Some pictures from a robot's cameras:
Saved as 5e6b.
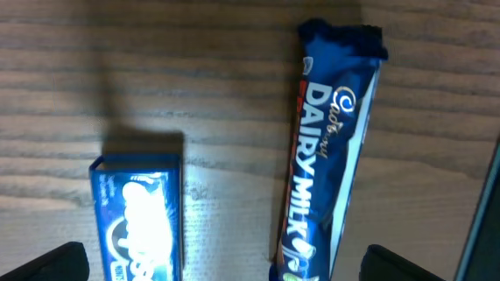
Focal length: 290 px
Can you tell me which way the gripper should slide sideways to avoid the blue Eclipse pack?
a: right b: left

a

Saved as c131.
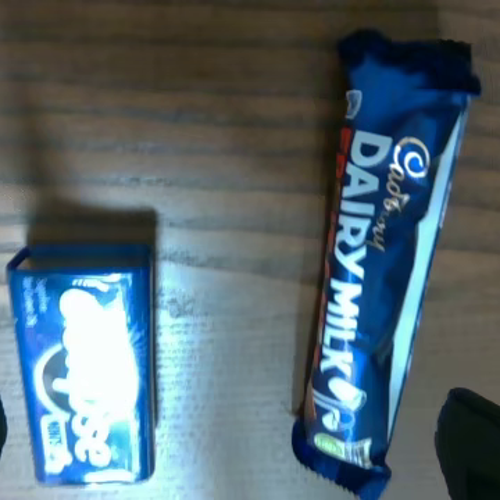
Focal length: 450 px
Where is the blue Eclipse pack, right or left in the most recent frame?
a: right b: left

b

